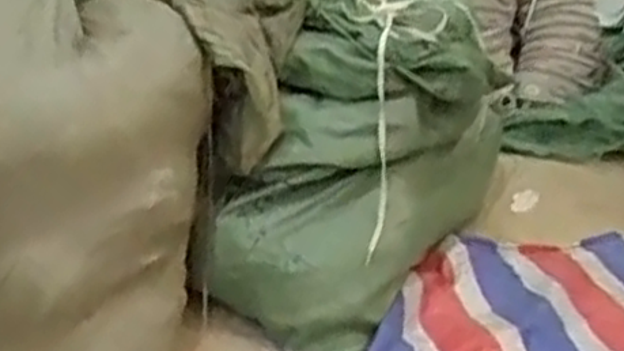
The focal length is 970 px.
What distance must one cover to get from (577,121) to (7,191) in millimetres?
1042

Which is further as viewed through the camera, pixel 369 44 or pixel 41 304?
pixel 369 44

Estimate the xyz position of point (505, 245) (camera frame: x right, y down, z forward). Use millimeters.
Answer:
(293, 106, 1477)

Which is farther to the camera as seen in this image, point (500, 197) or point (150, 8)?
point (500, 197)

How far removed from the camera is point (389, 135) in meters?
1.285

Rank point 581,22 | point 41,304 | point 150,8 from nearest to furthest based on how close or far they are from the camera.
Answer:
1. point 41,304
2. point 150,8
3. point 581,22

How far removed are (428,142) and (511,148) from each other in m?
0.399

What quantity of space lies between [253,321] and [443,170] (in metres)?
0.353

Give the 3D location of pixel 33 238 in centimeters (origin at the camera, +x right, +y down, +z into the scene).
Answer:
(-30.3, 6.9, 106.5)

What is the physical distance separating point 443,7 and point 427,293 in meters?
0.390

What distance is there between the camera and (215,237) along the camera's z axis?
1.269m

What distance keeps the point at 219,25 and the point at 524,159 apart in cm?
61.8

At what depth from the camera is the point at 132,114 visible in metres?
1.054

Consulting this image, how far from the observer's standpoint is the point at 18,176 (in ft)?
3.414

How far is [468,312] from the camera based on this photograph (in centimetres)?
131.9

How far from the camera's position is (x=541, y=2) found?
5.780 feet

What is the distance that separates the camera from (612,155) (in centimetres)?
166.6

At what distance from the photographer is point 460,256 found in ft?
4.418

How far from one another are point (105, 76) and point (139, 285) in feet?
0.827

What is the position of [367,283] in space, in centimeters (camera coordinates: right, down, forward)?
(7.4, 14.3, 128.8)

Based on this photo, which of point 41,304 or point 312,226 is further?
point 312,226

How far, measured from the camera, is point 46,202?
1055mm

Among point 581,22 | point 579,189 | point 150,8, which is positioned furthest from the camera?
point 581,22
